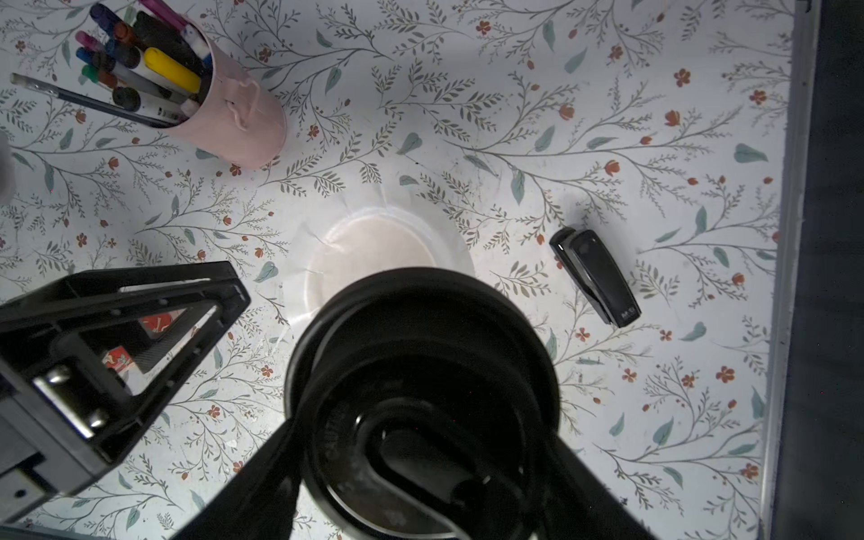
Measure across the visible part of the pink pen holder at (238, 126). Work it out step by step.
Real size ≈ 8.4 cm
Edges: (211, 153), (248, 74)
Apparent size = √((248 - 211)² + (153 - 74)²) = 87 px
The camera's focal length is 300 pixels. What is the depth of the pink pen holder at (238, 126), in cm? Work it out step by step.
Distance = focal length · real size / apparent size = 300 · 8.4 / 87 = 29.0 cm
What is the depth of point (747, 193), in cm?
31.7
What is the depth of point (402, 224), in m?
0.18
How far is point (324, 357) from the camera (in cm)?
8.7
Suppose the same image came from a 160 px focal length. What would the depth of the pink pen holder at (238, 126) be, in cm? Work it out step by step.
Distance = focal length · real size / apparent size = 160 · 8.4 / 87 = 15.4 cm
